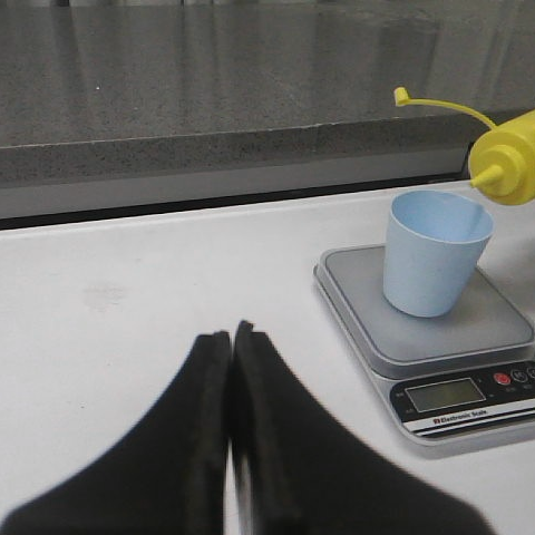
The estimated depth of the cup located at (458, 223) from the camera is 438 millimeters.
